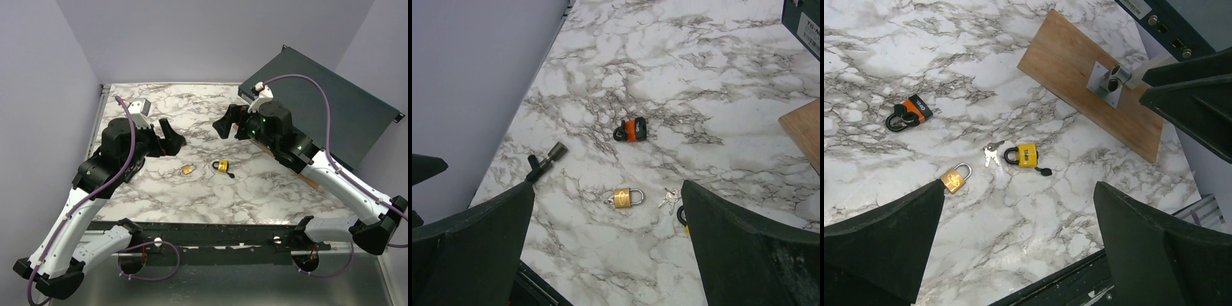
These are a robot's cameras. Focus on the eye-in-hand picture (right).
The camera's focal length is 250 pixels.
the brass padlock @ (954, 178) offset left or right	Left 4.8 inches.
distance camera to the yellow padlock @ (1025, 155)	19.2 inches.
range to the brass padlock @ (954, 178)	17.0 inches.
